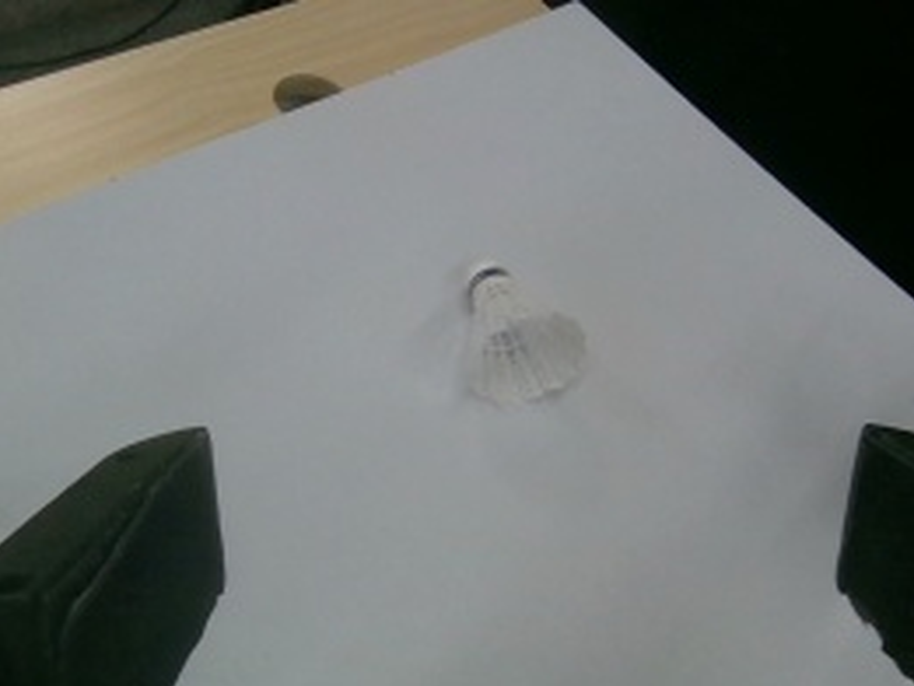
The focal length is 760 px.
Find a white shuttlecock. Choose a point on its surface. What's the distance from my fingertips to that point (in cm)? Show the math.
Where the fingertips would meet: pixel (521, 470), depth ≈ 11.4 cm
White shuttlecock: pixel (523, 341), depth ≈ 41.6 cm
Forward = object depth - fingertip depth = 41.6 - 11.4 = 30.2 cm
Right of the fingertips ≈ 2.7 cm
Down from the fingertips ≈ -5.1 cm
Total distance = √(forward² + right² + down²) = √(30.2² + 2.7² + (-5.1)²) = 30.7 cm
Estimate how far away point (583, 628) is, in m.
0.360
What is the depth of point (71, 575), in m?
0.065
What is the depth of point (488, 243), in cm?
45.5
